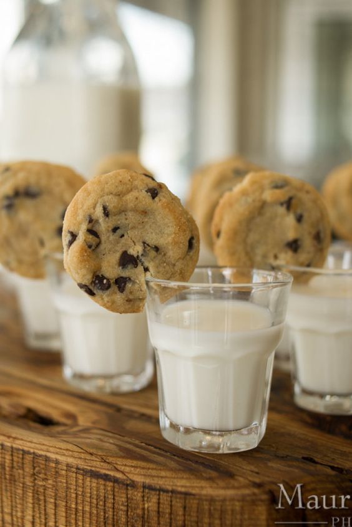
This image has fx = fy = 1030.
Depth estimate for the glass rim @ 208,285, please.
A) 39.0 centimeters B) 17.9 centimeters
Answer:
A)
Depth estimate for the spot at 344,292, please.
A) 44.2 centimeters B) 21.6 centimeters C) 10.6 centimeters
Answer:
A)
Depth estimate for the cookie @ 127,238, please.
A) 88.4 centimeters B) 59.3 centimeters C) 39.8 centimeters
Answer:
C)
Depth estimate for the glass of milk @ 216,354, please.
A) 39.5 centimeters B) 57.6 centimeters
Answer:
A)
